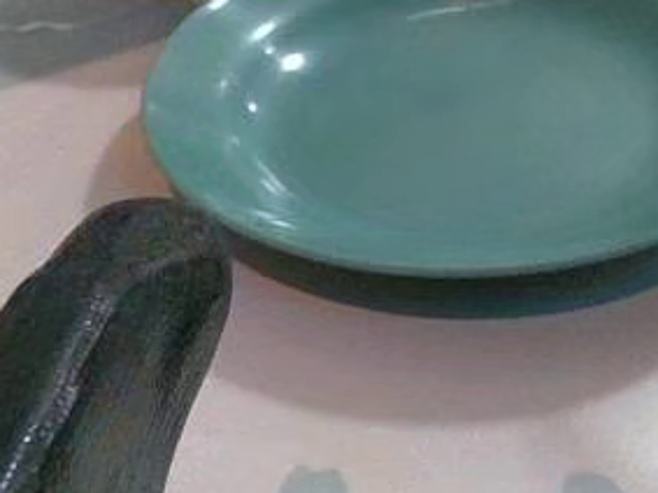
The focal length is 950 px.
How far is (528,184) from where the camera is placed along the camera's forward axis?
0.306 m

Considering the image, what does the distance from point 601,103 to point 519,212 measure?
69mm

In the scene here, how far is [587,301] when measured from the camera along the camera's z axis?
0.269 m

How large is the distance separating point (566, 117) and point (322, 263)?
0.364 ft

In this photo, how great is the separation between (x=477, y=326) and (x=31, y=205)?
158 mm

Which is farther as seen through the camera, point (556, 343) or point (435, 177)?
point (435, 177)

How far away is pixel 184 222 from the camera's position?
9.4 centimetres

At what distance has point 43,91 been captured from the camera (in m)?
0.387

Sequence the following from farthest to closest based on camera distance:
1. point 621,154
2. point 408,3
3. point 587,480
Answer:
point 408,3
point 621,154
point 587,480

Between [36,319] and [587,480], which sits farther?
[587,480]

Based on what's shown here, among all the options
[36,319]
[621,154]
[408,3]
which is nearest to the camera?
[36,319]

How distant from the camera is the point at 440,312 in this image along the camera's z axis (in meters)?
0.270

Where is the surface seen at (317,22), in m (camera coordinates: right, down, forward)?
(-0.004, -0.091, 0.378)

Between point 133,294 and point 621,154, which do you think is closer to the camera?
point 133,294

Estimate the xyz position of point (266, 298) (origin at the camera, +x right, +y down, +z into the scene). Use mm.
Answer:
(-18, 15, 278)

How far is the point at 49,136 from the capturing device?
1.174 ft

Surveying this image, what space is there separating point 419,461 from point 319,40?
7.74 inches

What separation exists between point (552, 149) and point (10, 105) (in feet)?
0.700

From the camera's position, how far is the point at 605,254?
0.251 meters

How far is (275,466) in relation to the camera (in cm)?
23.5

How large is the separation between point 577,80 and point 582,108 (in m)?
0.018

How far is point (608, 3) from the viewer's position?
0.367 metres

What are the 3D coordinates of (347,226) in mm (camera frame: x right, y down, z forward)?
(6, -6, 285)
